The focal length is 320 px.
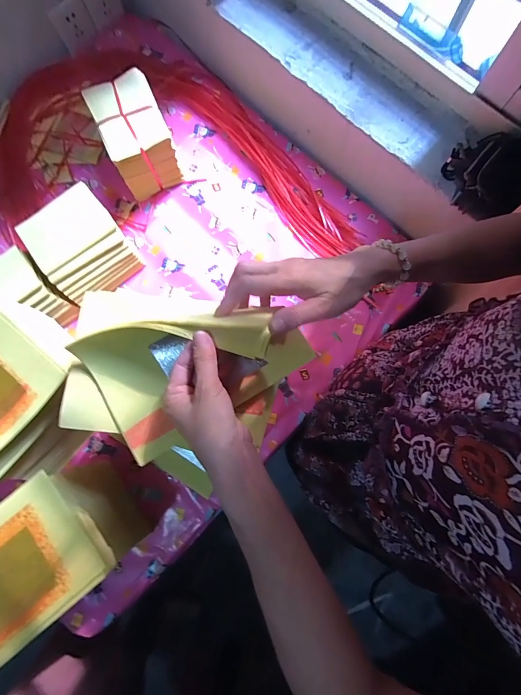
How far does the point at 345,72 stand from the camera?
1.939ft

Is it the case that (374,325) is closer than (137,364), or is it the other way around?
(137,364)

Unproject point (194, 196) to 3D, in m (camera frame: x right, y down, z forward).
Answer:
(-0.147, -0.337, 0.709)

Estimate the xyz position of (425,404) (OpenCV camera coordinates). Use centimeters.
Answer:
(14.2, 4.9, 27.2)

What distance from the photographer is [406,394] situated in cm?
30.8

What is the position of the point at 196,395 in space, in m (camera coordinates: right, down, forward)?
(-0.056, 0.042, 0.278)

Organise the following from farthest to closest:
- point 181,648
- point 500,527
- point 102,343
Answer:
point 181,648 → point 102,343 → point 500,527

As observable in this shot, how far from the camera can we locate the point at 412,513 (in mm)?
259

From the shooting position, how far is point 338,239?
66.9 centimetres

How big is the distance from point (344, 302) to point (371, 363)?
0.198 m

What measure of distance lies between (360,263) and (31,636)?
59.6 centimetres

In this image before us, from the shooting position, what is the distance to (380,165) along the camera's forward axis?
1.953 ft

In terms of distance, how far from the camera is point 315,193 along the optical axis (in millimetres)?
694

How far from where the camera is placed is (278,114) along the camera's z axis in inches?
27.45

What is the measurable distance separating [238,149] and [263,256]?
10.13 inches

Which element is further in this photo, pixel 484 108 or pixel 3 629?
pixel 484 108

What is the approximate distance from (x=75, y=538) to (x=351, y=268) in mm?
484

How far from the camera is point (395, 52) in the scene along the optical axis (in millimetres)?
543

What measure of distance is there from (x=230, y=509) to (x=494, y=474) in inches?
7.22

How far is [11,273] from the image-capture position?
0.603 m

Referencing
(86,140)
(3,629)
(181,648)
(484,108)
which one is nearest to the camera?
(3,629)

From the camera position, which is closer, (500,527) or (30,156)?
(500,527)

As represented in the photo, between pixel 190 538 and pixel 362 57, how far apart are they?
0.948 metres
